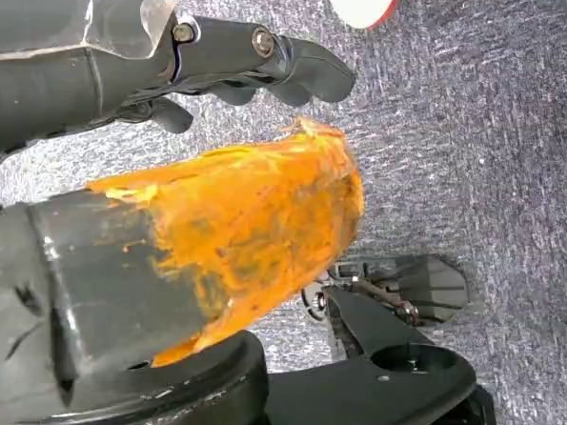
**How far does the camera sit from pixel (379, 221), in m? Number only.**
0.609

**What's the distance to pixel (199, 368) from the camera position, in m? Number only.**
0.142

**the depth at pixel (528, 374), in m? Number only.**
0.542

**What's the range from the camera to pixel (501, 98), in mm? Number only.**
533

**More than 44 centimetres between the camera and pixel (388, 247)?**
Yes

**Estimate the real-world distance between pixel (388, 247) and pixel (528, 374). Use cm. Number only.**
23.0

